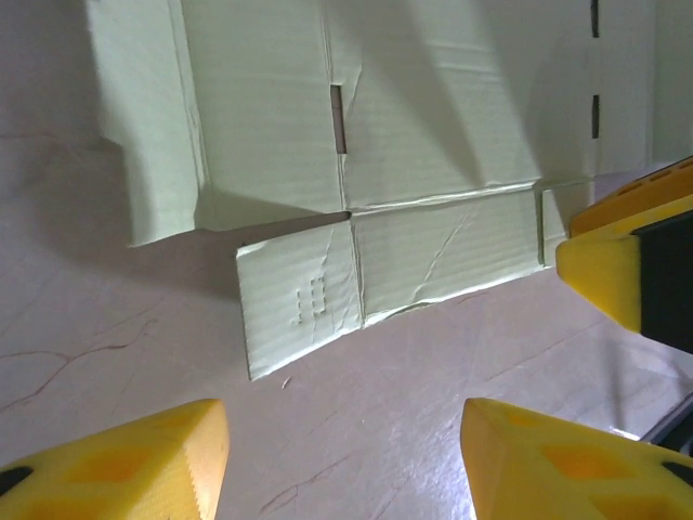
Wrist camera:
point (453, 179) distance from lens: 0.156 m
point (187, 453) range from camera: 0.071 m
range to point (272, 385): 0.125 m
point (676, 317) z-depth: 0.132 m
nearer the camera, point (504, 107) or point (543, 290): point (504, 107)
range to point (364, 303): 0.139 m
